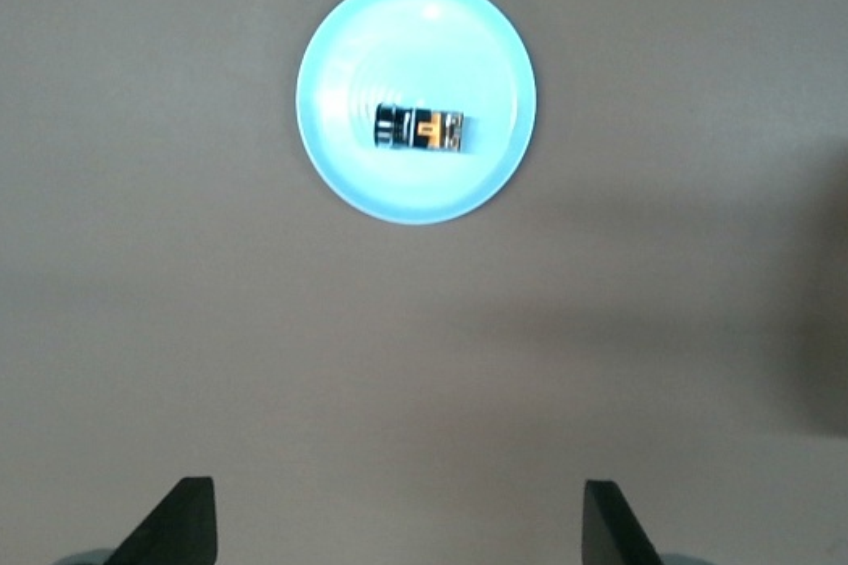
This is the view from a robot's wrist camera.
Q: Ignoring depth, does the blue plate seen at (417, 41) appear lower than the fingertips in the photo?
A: No.
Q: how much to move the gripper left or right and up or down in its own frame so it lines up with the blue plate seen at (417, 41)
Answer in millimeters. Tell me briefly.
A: Go 6 millimeters left and 217 millimeters up.
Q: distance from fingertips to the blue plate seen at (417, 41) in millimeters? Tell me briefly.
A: 404 millimeters.
